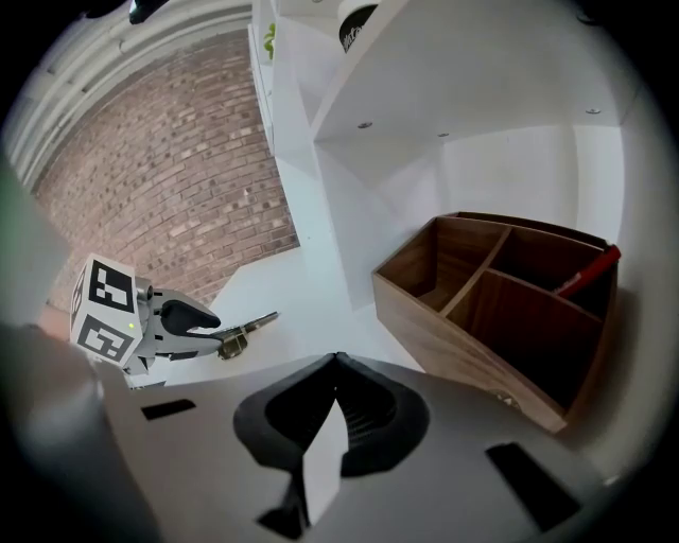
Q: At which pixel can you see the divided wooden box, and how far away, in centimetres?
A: column 457, row 337, 8 cm
